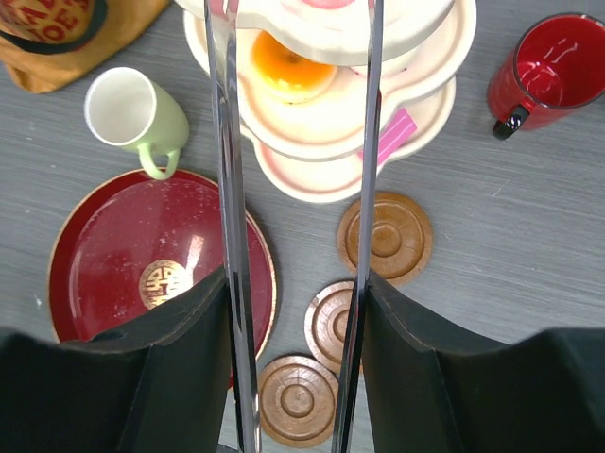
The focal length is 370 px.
Measured along the approach axis, the fingertips are short of the wooden coaster at pixel (299, 391) by 49 mm.
